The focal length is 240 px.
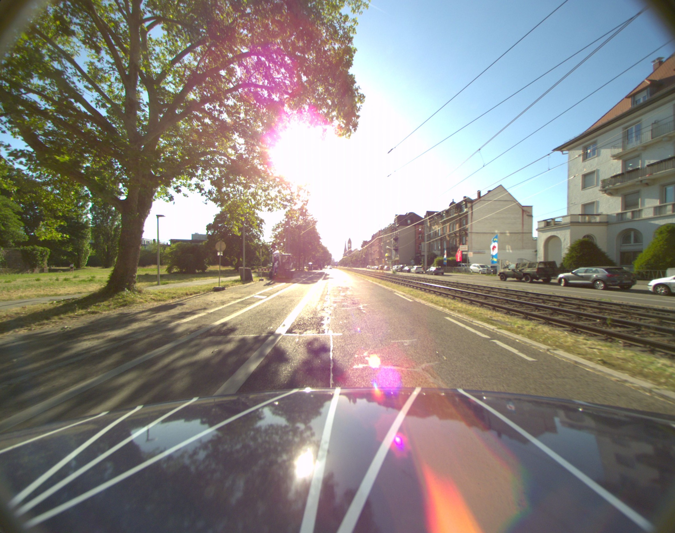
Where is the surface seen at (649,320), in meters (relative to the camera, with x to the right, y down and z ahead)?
(8.54, 1.42, 6.51)

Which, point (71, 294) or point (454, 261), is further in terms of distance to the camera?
point (454, 261)

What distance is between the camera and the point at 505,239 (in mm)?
49872

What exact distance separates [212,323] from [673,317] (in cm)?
1377

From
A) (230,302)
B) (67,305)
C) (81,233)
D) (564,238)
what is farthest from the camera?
(81,233)

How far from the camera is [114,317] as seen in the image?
7278 millimetres

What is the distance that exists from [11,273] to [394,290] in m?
45.3

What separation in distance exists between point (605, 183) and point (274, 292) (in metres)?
34.2

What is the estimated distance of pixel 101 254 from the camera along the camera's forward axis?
168 feet

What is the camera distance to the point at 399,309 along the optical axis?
8506 millimetres

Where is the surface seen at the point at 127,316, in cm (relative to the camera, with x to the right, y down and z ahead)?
(-661, 149, 741)

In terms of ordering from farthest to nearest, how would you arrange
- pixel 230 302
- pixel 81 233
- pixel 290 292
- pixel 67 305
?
pixel 81 233 > pixel 290 292 > pixel 230 302 > pixel 67 305

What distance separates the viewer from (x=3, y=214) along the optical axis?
83.2 feet

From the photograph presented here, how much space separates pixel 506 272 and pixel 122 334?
29833mm

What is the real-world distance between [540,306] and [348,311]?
7526mm

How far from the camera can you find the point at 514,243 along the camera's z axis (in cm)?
4992

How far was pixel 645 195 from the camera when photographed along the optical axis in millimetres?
21786

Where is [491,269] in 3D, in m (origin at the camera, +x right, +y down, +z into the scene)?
(22.27, 0.02, 34.54)

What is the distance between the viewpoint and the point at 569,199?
28.7m

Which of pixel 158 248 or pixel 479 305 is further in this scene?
pixel 158 248

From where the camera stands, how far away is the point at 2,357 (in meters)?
4.32

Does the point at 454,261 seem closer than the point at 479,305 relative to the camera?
No

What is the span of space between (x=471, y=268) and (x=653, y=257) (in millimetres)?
26047
